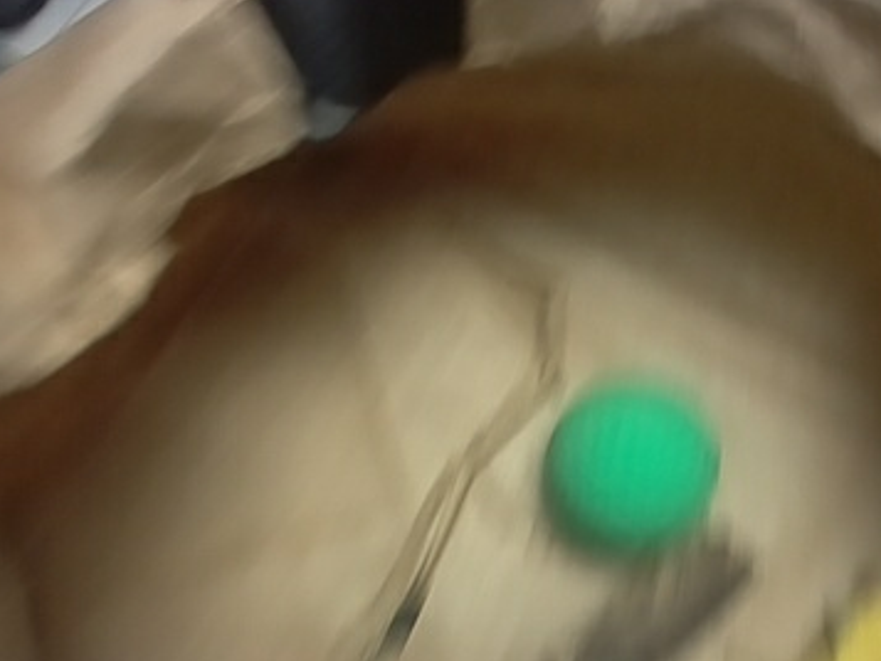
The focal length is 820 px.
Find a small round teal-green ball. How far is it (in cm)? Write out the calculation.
Location: (632, 450)
Edge pixels: (544, 467), (719, 467)
Size in the image = 719 - 544 = 175 px
Actual size ~ 4.2 cm
Depth = focal length * actual size / size in the image = 820 * 4.2 / 175 = 19.7 cm
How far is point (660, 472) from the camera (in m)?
0.188
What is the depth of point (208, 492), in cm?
19.8
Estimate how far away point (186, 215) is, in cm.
13.8
